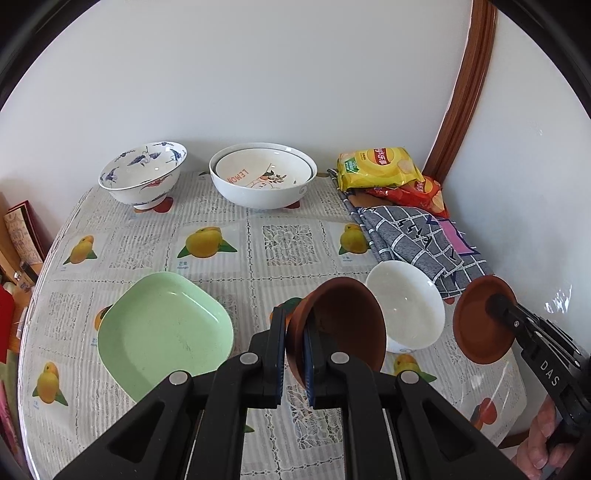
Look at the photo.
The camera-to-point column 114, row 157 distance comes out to 14.7 in.
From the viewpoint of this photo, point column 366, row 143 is 20.2 in away.
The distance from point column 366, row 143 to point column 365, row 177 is 6.4 in.
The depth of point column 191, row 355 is 8.3 in.
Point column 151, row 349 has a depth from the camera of 8.0 in.
